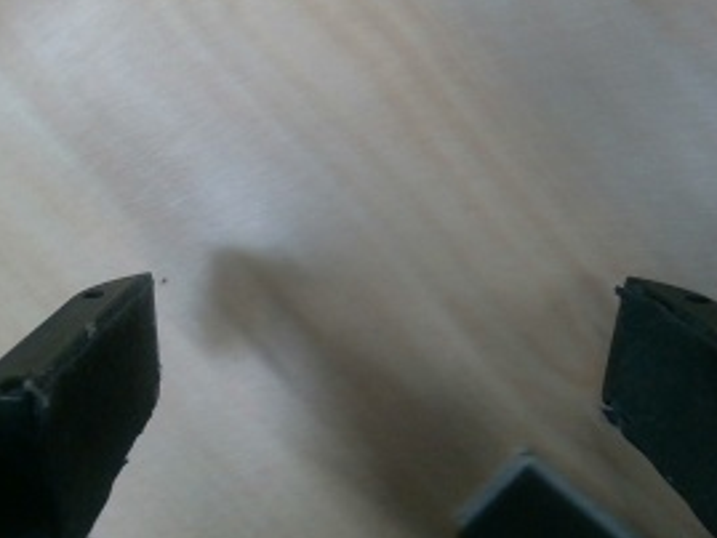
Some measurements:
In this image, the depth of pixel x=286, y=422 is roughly 11.5 cm.
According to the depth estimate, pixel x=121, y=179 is 11.2 cm from the camera.
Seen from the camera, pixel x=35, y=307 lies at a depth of 11.7 cm.
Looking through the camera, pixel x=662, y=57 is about 10.1 cm away.
